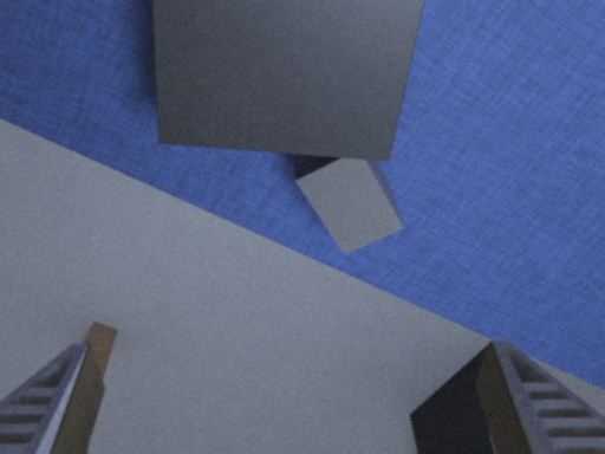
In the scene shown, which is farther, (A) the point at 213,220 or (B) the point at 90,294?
(B) the point at 90,294

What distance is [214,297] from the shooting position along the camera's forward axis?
1.568m

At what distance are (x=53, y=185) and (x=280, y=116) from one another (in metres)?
1.158

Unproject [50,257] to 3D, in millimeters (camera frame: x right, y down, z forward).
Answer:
(-641, 77, 1466)

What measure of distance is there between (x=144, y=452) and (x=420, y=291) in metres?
1.758

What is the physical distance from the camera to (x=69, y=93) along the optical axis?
0.388m

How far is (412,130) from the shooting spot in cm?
41.4

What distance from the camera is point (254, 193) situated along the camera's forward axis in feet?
1.445

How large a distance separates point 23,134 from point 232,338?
778 mm

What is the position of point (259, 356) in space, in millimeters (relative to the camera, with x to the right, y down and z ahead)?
(-128, 384, 1714)

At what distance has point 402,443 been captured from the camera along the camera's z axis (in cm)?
200.4

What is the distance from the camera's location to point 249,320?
5.333ft

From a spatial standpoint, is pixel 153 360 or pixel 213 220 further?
pixel 153 360

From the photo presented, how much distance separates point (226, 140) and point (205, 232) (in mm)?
1117

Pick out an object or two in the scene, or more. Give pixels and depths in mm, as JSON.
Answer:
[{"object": "box", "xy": [284, 73], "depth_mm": 318}, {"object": "block", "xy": [349, 199], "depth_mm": 385}]

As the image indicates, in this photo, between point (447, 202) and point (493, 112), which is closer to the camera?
point (493, 112)

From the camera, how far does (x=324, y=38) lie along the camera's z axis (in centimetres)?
30.7

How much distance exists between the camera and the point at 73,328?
1.617 m
